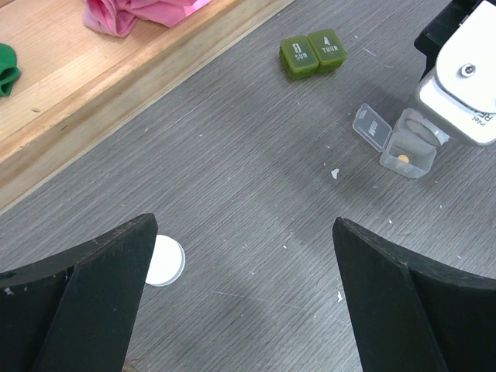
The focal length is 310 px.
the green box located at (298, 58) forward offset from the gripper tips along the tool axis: 20 centimeters
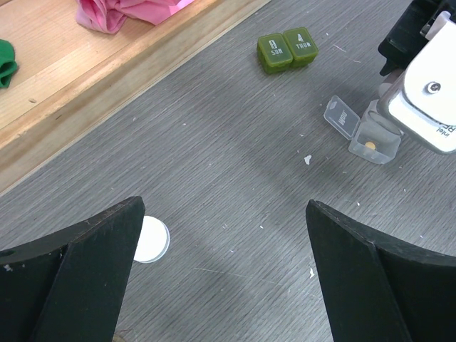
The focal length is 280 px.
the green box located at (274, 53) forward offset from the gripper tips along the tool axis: 20 centimeters
